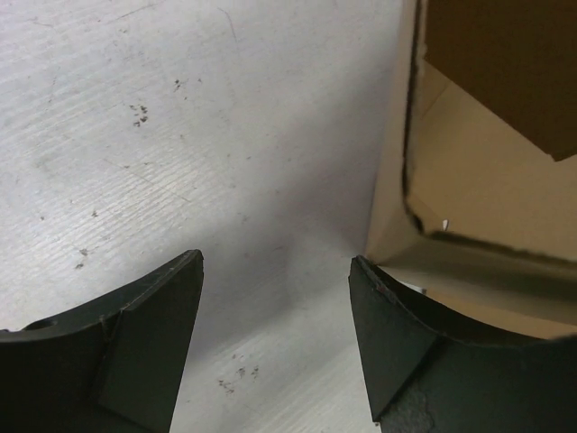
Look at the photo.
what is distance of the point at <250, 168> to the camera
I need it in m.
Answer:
About 0.199 meters.
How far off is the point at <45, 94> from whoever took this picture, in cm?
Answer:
About 17.2 centimeters.
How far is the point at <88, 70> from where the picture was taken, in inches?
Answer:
About 7.0 inches.
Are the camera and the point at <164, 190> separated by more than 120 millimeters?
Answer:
Yes.
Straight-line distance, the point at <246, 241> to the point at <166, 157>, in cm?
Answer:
About 6.2 centimeters.
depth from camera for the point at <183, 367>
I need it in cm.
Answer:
About 12.5 centimeters.
